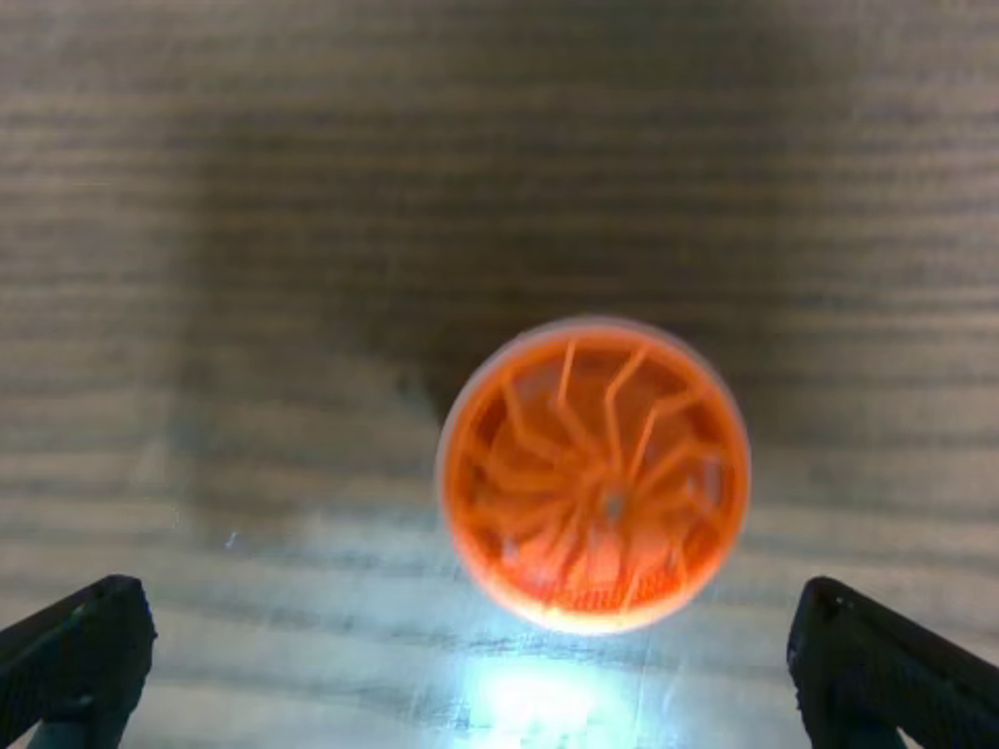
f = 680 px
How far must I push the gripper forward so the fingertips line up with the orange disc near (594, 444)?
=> 21 mm
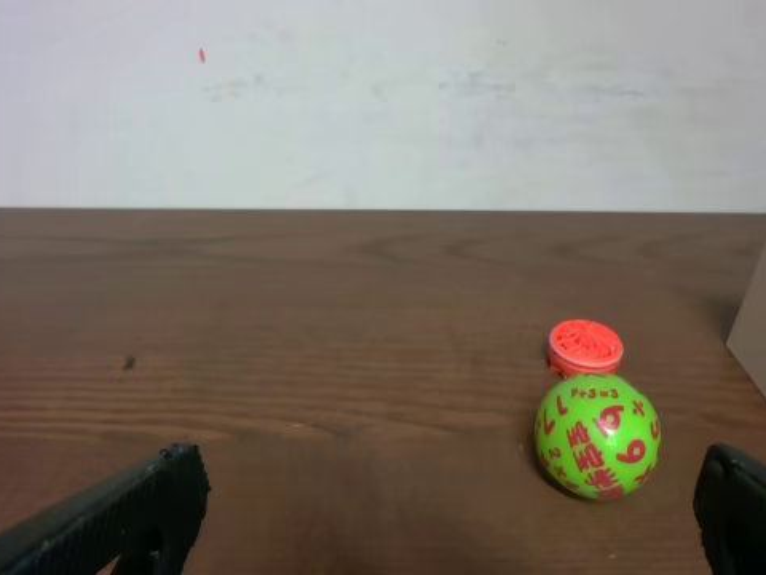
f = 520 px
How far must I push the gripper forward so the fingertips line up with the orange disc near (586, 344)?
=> 242 mm
